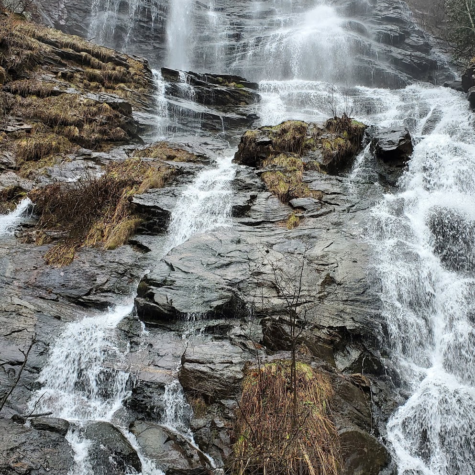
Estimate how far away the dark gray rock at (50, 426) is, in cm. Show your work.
Edges: (30, 418), (69, 428)
Physical span ≈ 37.7 cm
Apparent span = sqrt((69 - 30)^2 + (428 - 418)^2) = 40 px
Focal length ≈ 440 px
Depth = focal length * physical span / apparent span = 440 * 37.7 / 40 = 414.7 cm
